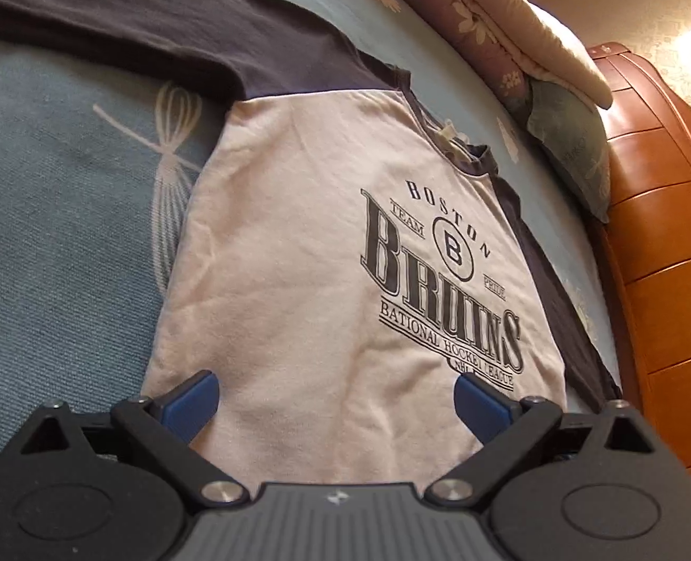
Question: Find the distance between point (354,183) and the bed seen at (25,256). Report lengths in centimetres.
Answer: ~20 cm

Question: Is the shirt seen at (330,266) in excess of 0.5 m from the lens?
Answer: No

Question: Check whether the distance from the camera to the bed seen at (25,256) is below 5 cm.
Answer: No

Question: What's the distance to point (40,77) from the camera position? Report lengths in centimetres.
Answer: Point (40,77) sits about 12 cm away.

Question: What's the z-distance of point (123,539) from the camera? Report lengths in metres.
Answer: Depth: 0.04 m.

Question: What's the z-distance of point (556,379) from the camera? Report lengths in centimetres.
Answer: The depth is 39 cm.

